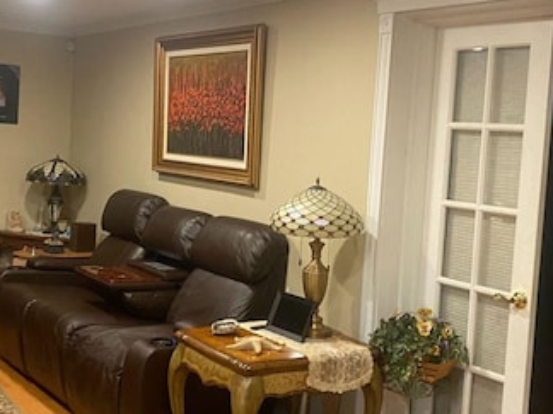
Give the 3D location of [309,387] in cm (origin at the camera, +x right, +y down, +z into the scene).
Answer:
(13, 72, 314)

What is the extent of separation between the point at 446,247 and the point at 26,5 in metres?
3.22

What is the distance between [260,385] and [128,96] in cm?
304

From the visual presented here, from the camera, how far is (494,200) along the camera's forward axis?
3.41 meters

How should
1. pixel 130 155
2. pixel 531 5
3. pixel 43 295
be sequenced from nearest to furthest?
pixel 531 5
pixel 43 295
pixel 130 155

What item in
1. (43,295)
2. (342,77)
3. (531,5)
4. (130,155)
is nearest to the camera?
(531,5)

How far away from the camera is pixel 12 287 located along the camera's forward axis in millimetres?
4694

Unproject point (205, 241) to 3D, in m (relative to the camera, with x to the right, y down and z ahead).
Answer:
(-0.38, 0.18, 4.14)

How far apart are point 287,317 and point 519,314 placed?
96 centimetres

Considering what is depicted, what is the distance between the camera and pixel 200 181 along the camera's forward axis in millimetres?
4743

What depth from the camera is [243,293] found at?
3.84 meters

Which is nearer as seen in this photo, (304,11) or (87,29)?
(304,11)

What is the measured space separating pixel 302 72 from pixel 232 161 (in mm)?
726

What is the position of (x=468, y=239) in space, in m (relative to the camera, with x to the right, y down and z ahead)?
(0.85, 0.14, 3.54)

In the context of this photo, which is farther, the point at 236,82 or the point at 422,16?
the point at 236,82

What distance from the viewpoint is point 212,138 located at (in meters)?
4.57

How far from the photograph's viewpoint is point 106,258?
16.5 ft

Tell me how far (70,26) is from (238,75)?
2.20 meters

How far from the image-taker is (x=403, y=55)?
11.6ft

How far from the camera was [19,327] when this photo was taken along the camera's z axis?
14.7ft

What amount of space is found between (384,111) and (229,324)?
3.82 ft

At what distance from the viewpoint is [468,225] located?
3.54 m
